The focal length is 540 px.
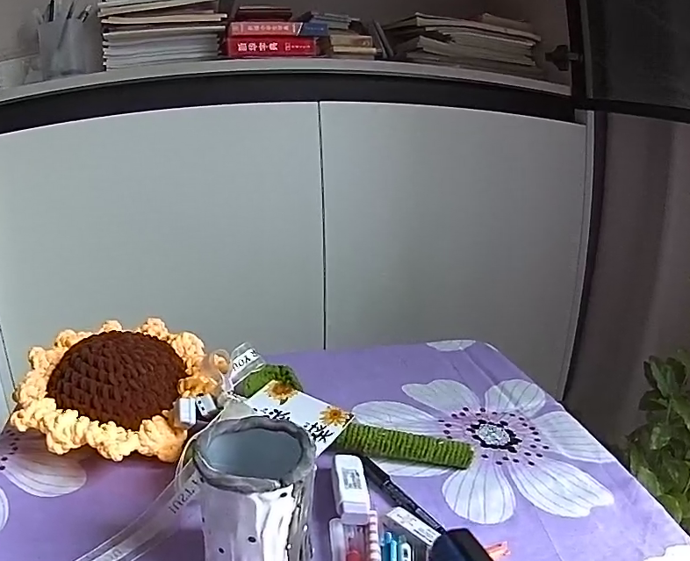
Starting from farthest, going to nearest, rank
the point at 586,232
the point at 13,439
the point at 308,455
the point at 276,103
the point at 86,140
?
1. the point at 586,232
2. the point at 276,103
3. the point at 86,140
4. the point at 13,439
5. the point at 308,455

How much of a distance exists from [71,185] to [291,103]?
341 mm

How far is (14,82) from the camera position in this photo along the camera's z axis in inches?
27.47

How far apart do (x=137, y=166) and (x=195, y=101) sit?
0.129 m

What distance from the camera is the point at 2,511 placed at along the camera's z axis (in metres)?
0.333

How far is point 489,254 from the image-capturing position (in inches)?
36.82

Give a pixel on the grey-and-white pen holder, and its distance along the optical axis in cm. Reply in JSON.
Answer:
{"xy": [255, 514], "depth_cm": 26.3}

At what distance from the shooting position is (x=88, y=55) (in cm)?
70.8

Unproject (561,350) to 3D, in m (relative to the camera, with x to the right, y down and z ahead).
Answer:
(0.453, 0.124, 1.048)

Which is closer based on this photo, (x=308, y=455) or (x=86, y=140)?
(x=308, y=455)

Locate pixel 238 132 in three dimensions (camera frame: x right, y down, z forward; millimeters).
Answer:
(-145, -218, 754)

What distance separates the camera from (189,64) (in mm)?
723

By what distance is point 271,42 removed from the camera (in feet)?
2.474

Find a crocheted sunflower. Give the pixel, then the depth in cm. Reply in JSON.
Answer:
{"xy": [112, 391], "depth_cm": 41.8}

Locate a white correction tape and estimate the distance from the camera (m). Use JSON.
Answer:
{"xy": [351, 487], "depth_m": 0.378}

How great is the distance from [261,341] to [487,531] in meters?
0.555

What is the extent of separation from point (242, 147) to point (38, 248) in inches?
13.33

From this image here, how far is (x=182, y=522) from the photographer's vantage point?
0.351 metres

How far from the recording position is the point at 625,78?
0.826 meters

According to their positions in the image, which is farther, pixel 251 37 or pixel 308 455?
pixel 251 37
